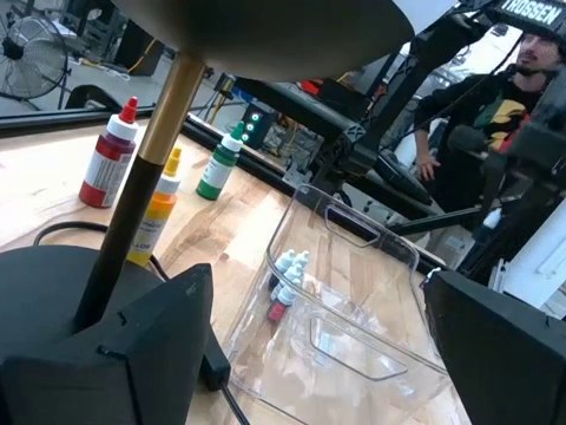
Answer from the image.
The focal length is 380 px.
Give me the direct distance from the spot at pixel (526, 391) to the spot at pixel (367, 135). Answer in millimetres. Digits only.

655

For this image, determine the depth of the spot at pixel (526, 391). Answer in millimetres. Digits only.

68

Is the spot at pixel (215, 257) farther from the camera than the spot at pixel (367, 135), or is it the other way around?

spot at pixel (367, 135)

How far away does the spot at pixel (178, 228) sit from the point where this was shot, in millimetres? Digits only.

464

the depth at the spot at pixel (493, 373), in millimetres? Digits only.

77

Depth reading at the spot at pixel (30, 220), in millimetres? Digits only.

352

